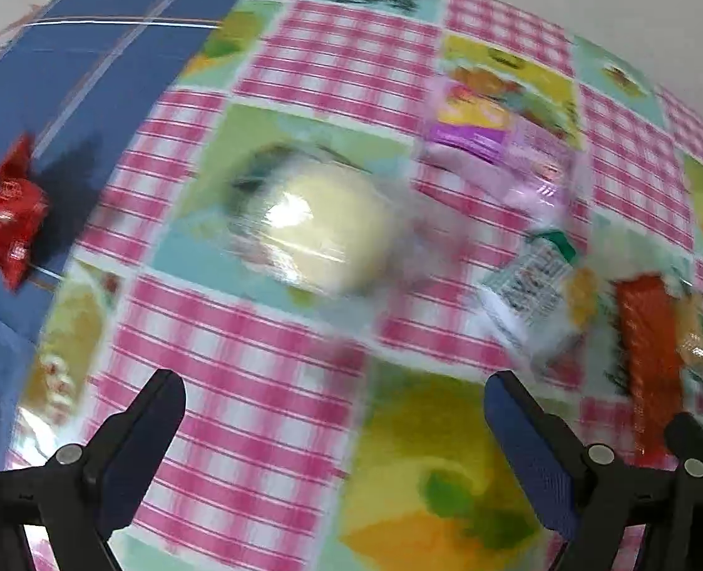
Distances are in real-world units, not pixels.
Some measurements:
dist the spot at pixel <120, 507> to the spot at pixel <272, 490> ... 0.101 m.
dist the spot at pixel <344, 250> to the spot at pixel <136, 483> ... 0.110 m.
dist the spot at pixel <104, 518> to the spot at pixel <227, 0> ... 0.354 m.
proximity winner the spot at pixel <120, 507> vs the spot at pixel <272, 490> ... The spot at pixel <120, 507>.
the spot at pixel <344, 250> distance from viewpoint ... 0.149 m.
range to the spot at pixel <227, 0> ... 0.250 m.
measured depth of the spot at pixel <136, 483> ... 0.071 m.
